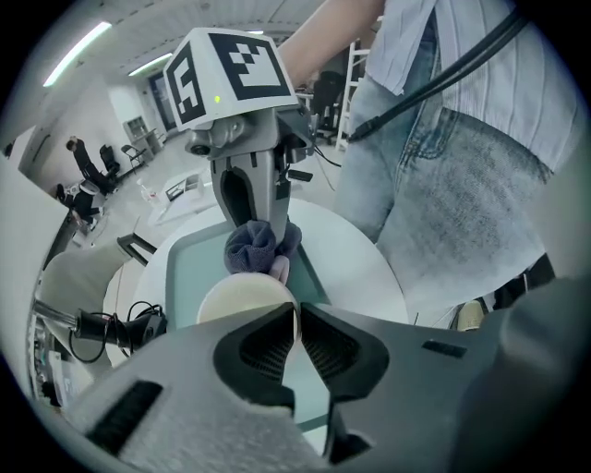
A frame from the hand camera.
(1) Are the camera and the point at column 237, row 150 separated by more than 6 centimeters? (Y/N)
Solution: Y.
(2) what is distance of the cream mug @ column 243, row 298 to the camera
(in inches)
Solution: Roughly 4.9 inches.
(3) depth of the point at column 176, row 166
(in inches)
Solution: Roughly 76.7 inches.
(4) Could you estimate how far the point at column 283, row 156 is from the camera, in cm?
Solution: Roughly 11.3 centimeters.
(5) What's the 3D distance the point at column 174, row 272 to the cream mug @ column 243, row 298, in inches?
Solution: Roughly 7.2 inches.
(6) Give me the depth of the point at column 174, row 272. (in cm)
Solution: Roughly 20.1 centimeters.
